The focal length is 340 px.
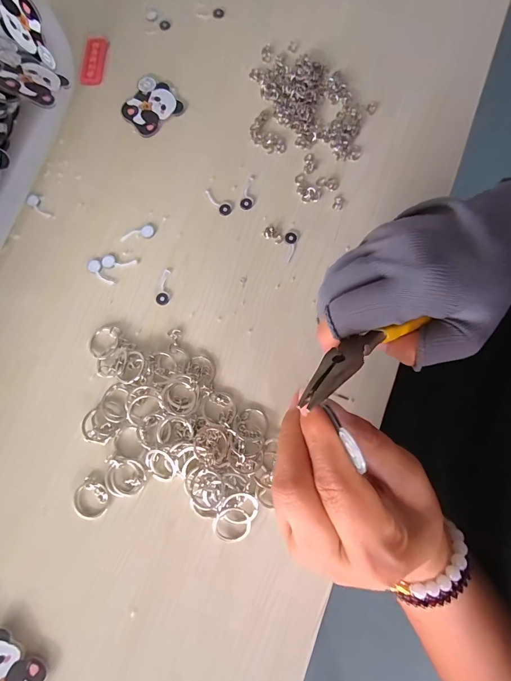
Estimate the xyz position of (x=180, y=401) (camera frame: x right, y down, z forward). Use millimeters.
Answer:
(-54, 44, 247)

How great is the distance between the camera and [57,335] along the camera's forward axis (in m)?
0.262

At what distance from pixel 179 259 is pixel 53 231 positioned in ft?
0.355

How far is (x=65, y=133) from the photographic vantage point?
0.958ft

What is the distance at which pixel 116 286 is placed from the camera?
26.8 centimetres

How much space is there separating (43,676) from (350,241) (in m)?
0.361

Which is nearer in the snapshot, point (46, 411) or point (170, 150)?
point (46, 411)

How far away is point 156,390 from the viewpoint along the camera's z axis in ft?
0.813

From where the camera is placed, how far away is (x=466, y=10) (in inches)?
15.81

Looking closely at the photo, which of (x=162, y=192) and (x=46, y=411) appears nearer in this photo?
(x=46, y=411)

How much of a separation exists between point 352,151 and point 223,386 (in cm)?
21.5

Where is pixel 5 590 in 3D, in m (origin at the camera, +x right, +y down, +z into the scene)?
(-0.169, 0.169, 0.231)

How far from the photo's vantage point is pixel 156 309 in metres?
0.263

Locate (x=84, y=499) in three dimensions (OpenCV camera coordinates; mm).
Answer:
(-118, 110, 236)

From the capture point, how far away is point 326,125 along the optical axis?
28.5 centimetres

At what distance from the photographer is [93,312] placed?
264 millimetres

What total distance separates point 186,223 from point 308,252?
3.97 inches

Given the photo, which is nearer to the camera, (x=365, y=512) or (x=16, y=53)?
(x=365, y=512)

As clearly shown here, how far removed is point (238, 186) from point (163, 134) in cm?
8.1

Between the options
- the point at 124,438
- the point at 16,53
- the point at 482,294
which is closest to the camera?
the point at 482,294

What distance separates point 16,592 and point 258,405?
206 millimetres

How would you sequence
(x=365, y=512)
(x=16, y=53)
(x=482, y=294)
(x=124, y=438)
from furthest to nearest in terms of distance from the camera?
(x=16, y=53) → (x=124, y=438) → (x=482, y=294) → (x=365, y=512)

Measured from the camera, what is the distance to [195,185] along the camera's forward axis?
281 millimetres
